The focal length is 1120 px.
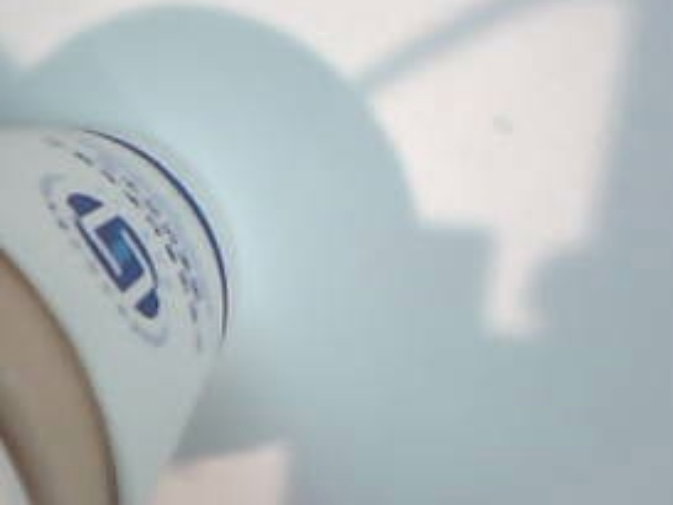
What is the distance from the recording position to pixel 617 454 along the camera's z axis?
18.4 cm

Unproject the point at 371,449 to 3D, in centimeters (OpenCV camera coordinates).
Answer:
(0.6, 3.4, 19.3)

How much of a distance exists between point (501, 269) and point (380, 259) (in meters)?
0.019

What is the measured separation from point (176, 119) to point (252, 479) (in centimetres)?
6.5

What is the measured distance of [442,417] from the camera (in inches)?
7.44

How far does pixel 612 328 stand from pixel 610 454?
0.067 feet

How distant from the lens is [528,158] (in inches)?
7.03

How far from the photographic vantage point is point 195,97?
0.187 m

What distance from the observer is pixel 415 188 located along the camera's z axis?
0.183 m

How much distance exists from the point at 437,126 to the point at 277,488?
0.069 m

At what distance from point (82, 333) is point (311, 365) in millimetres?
87

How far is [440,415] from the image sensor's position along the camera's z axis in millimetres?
189

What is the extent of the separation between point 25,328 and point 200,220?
0.075 meters

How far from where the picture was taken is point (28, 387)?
94 mm

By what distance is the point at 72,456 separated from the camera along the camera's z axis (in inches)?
3.93

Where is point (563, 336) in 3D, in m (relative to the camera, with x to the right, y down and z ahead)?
(0.035, 0.013, 0.183)

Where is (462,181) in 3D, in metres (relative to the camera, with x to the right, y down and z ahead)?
(0.019, -0.011, 0.181)

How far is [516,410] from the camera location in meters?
0.186
